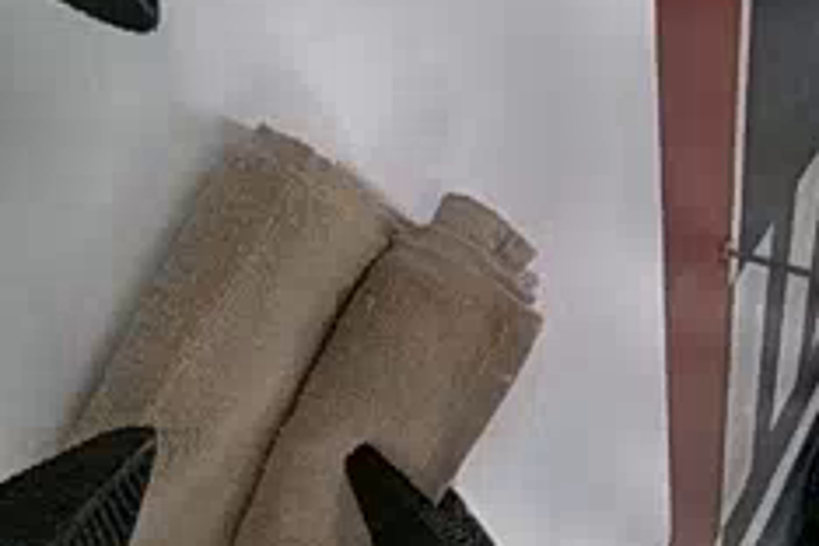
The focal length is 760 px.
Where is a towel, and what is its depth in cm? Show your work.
Pixel: (421, 358)
Endpoints: (301, 392), (449, 478)
Apparent span = √((449 − 301)² + (478 − 392)²) = 171 px
Real span ≈ 7.0 cm
Depth = focal length × real span ÷ apparent span = 760 × 7.0 ÷ 171 = 31.1 cm
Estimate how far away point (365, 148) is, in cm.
32.5
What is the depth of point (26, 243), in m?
0.222
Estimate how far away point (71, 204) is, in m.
0.230
